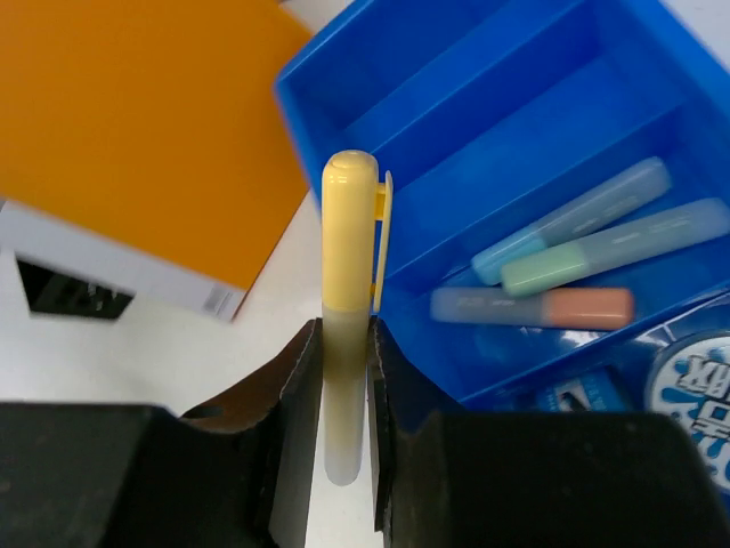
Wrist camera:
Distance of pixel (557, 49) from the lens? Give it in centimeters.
26 cm
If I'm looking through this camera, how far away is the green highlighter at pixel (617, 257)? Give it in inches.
9 in
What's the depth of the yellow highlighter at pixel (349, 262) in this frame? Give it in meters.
0.12 m
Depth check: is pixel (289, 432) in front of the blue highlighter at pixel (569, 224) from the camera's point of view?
yes
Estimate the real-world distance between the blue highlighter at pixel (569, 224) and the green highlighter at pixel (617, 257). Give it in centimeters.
3 cm
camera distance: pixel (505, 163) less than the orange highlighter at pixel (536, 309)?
no
